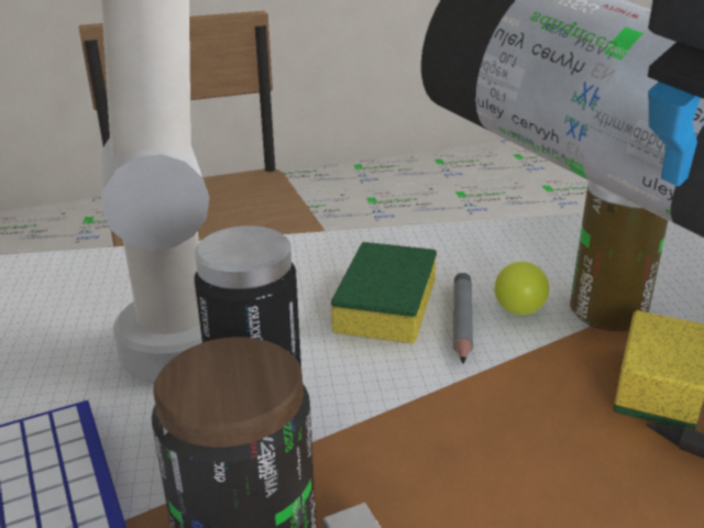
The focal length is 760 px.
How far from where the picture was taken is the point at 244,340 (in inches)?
16.93

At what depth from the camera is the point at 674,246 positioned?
30.50 inches

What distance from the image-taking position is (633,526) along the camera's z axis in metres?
0.460

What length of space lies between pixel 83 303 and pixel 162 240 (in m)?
0.201

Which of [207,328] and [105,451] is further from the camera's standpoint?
[105,451]

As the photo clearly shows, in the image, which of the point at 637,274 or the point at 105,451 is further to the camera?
the point at 637,274

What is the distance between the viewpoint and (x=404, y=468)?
505mm

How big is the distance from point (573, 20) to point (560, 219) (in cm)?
48.9

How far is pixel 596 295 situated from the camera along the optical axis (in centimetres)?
63.0

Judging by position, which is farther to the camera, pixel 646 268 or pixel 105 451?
pixel 646 268

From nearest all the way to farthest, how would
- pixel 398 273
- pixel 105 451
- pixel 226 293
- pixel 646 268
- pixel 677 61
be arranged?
pixel 677 61 < pixel 226 293 < pixel 105 451 < pixel 646 268 < pixel 398 273

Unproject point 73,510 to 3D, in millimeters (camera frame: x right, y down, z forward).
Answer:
(-169, 149, 457)

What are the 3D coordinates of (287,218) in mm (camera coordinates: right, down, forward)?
(-143, -102, 1685)

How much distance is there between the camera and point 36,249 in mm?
2561

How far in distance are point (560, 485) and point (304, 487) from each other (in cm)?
17.9

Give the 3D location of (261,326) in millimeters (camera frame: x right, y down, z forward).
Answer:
(-54, 37, 454)

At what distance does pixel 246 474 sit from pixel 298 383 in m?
0.053

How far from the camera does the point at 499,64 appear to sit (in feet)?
1.258

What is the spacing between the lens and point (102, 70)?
66.52 inches

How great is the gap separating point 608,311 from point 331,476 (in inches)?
11.09

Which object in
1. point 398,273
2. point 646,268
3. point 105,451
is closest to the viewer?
point 105,451

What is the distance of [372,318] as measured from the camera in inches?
24.63

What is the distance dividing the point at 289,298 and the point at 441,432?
0.158 metres
